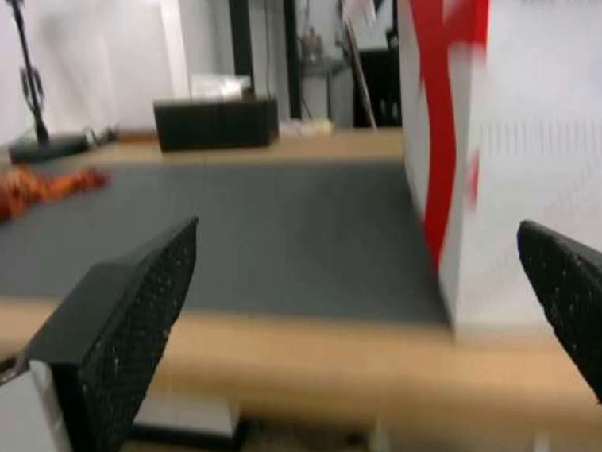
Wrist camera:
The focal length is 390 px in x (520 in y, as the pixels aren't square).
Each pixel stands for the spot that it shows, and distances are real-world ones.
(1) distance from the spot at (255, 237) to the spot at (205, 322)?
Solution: 12.8 cm
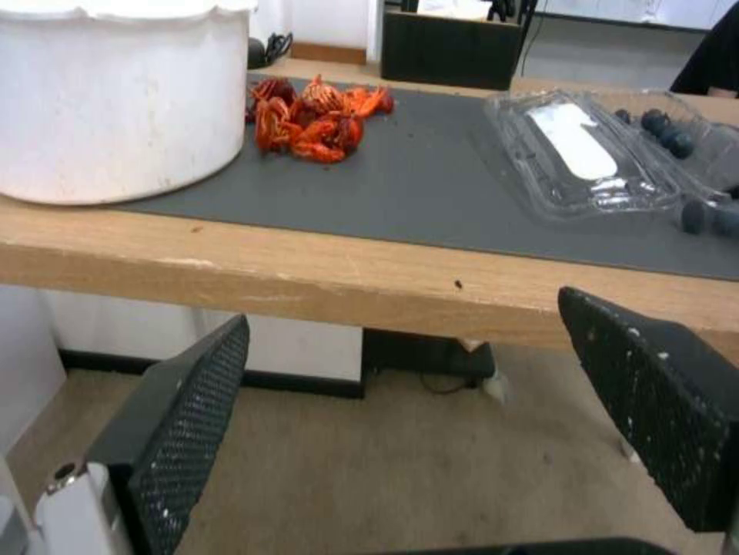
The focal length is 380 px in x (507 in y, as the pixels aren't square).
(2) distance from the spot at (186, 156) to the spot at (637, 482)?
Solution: 128.2 cm
